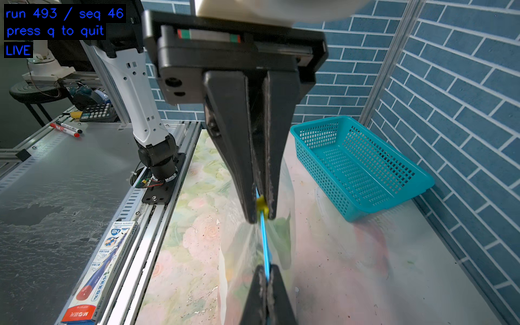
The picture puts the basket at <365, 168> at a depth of 642 millimetres.
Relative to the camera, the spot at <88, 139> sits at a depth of 670 millimetres.
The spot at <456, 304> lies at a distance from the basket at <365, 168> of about 377 millimetres.
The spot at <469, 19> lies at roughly 446 millimetres from the camera.
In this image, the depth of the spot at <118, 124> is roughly 748 millimetres.
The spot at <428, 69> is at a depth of 547 millimetres.
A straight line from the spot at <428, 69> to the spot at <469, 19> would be 119 millimetres long.
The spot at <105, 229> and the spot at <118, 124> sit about 483 millimetres from each other.
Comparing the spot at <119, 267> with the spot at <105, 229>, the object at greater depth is the spot at <105, 229>.
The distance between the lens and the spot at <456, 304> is 380 millimetres.
